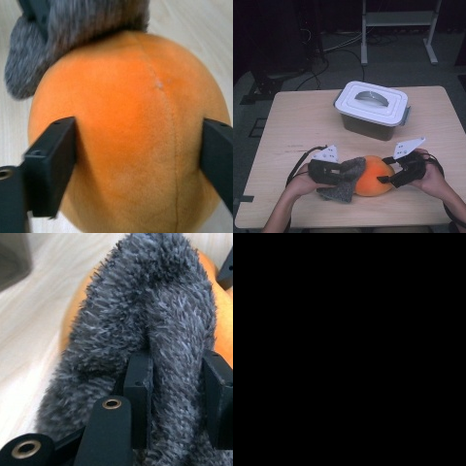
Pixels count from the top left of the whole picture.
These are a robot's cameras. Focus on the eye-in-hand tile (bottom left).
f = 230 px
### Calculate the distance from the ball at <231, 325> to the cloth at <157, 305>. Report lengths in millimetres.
about 59 millimeters

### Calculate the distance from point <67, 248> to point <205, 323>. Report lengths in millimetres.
about 272 millimeters

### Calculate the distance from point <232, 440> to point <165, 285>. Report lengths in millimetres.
about 62 millimeters

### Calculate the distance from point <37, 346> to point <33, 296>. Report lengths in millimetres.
about 66 millimeters

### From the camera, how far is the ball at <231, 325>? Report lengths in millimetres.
about 121 millimeters

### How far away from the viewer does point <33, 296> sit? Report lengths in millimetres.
about 257 millimeters

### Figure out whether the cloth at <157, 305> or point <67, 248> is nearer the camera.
the cloth at <157, 305>

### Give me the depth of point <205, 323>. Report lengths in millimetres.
about 87 millimeters

